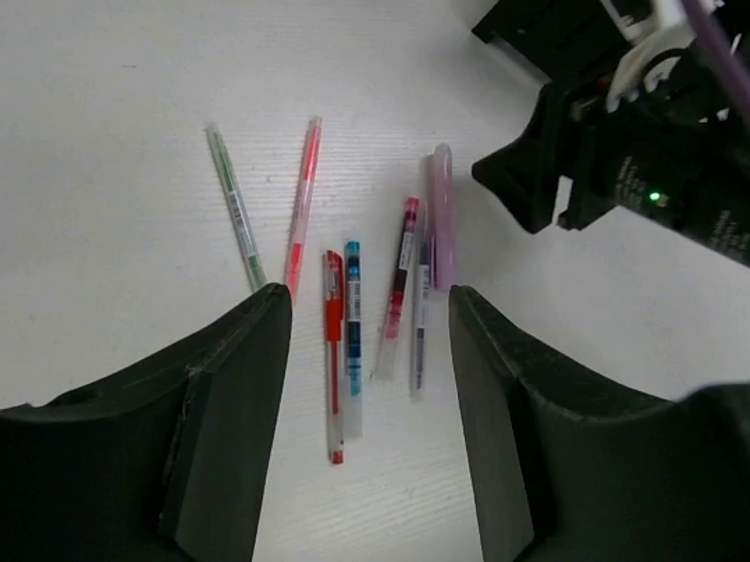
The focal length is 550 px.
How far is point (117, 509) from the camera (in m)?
0.060
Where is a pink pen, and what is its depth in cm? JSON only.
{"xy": [387, 356], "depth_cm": 40.4}
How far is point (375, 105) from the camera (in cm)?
43.9
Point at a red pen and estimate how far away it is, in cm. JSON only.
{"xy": [334, 308], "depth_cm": 39.2}
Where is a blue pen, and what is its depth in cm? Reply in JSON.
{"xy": [352, 419], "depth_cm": 38.6}
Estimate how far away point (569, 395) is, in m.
0.072
